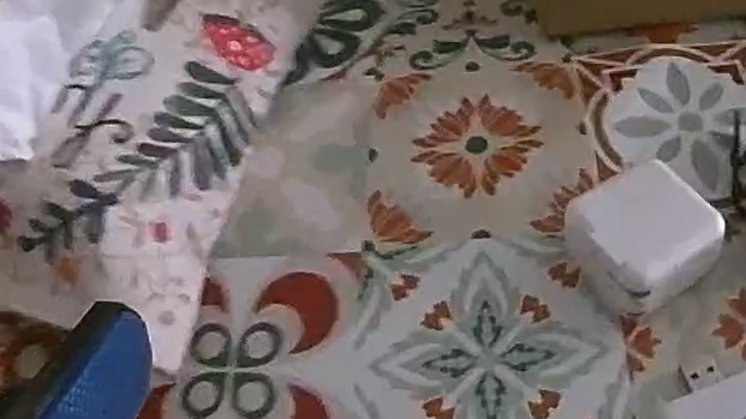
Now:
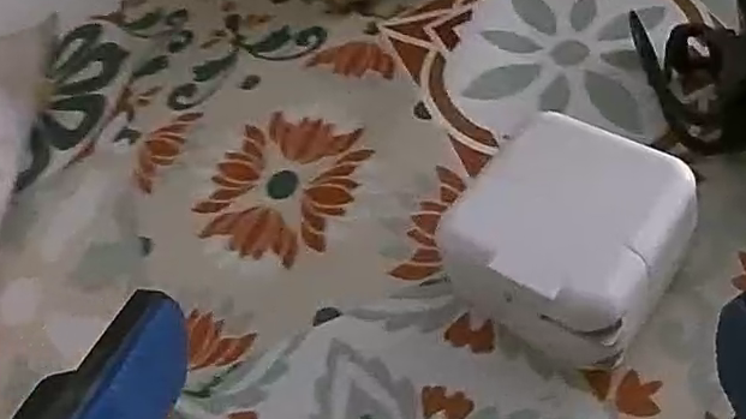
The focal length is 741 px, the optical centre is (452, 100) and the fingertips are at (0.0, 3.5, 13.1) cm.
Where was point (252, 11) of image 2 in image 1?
[486, 13]
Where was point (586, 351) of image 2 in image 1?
[626, 303]
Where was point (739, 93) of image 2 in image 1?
out of view
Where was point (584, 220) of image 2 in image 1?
[651, 231]
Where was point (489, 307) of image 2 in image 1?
[581, 261]
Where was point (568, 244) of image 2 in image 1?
[637, 239]
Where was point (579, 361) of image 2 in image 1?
[620, 309]
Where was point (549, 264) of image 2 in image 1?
[623, 246]
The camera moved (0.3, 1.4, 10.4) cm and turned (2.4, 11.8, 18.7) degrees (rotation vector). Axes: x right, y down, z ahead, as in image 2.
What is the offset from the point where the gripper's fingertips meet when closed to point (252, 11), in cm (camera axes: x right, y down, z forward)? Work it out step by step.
In image 1: (486, 13)
Lens distortion: too large to triangulate
Depth by eye ≈ 27.3 cm
Right of the camera ≈ -7.6 cm
Down from the camera ≈ -3.4 cm
From the fingertips = (right, down, depth) - fingertips = (-7.6, -3.4, 27.3) - (0.0, 3.5, 13.1) = (-7.6, -6.9, 14.2) cm
Is that point where the fingertips would close? no
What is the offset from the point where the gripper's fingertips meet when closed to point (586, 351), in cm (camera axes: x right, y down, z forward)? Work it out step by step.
In image 1: (626, 303)
Lens distortion: small
Without the rotation = (626, 303) rotated by (-2.4, -11.8, -18.7) degrees = (533, 288)
Shift in y = 288 - 351 = -63 px
Pixels from centre = 288 - 100 = 188 px
Depth = (focal length * move down - pixels from centre * move ahead) / shift = (741 * 1.4 - 188 * 10.4) / (-63) = (1037.4 - 1955.2) / (-63) = -917.8 / (-63) = 14.6 cm
Right of the camera ≈ 2.8 cm
Down from the camera ≈ 5.2 cm
From the fingertips = (right, down, depth) - fingertips = (2.8, 5.2, 14.6) - (0.0, 3.5, 13.1) = (2.8, 1.7, 1.5) cm
Is that point where the fingertips would close? no
